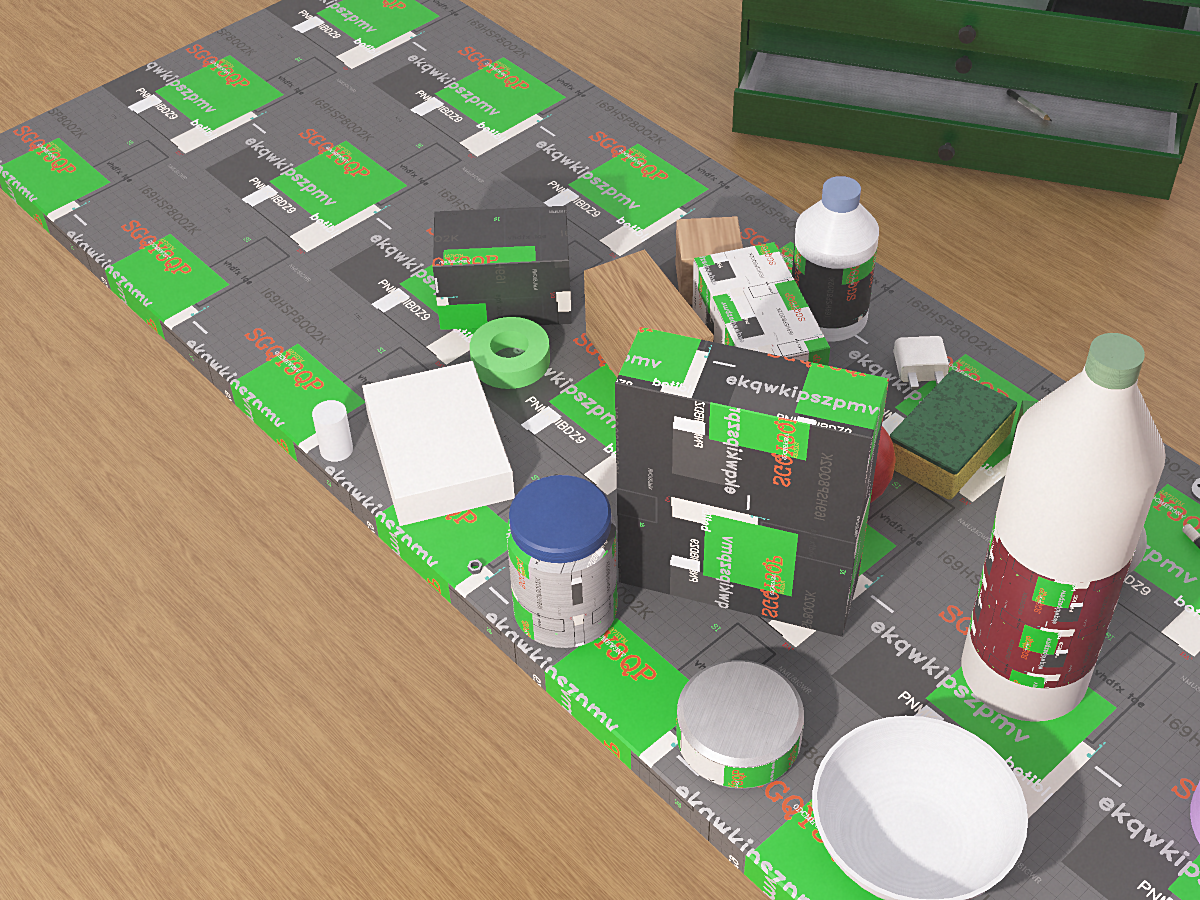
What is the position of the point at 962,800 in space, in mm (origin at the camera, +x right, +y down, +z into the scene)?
(237, 229, 1090)

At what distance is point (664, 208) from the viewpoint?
152.0cm

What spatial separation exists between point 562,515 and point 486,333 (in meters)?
0.301

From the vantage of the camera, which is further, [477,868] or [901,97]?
[901,97]

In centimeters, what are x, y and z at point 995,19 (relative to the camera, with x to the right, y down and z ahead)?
(62.5, -68.0, 263.2)

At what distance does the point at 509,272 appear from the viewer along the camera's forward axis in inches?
54.02

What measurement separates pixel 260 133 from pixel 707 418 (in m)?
0.726

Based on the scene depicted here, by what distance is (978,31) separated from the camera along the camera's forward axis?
2655mm

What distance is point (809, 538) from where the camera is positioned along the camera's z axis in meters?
1.125

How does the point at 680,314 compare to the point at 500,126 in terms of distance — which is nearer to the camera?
the point at 680,314

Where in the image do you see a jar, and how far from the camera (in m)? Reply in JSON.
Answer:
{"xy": [562, 561], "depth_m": 1.116}

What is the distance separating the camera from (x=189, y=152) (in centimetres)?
159.0

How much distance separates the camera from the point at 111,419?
8.068 ft

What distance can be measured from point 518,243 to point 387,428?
20.2 centimetres

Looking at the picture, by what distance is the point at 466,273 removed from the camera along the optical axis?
4.497 feet

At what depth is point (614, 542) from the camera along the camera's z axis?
114.3 cm

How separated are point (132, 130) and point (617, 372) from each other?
0.584m

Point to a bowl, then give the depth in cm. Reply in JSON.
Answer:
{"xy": [919, 810], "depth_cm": 109.3}

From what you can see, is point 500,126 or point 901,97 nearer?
point 500,126
